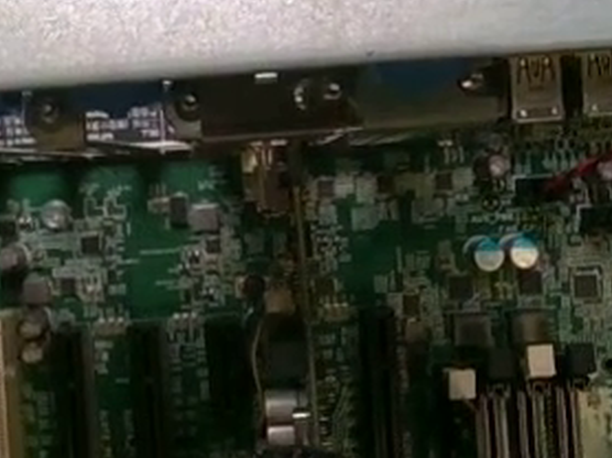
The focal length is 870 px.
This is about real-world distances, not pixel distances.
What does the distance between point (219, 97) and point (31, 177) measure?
12.6 cm

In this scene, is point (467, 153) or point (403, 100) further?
point (467, 153)

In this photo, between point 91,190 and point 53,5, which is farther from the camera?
point 91,190

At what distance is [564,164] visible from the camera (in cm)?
23.8

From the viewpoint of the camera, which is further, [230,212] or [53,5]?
[230,212]

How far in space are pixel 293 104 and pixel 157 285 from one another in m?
0.123

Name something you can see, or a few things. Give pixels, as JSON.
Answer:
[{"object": "gpu", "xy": [278, 377]}]

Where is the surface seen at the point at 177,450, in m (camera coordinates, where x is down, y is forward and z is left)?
(0.060, 0.239, 0.035)

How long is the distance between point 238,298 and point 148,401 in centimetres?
3.6

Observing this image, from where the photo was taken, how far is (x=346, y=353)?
24.0 cm

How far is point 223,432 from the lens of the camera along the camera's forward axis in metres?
0.239

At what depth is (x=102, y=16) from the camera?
8.2 cm

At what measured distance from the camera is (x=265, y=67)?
0.084 meters

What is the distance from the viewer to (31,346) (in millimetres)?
223

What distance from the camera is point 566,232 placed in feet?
0.791

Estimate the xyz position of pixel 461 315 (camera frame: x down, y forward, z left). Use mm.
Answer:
(23, 238, -41)

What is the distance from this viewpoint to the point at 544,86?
0.728 feet
